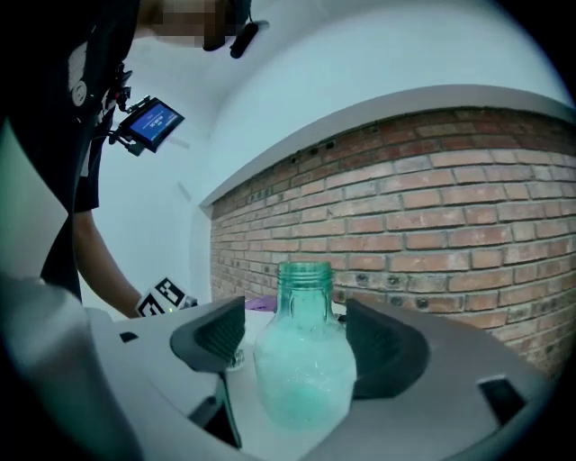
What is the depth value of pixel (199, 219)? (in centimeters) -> 120.1
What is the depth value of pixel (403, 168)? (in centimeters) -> 32.8
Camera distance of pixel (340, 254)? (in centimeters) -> 44.8
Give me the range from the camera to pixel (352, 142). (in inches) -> 17.3
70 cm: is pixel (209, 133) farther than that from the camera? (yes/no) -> yes
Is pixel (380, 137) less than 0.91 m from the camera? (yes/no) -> yes
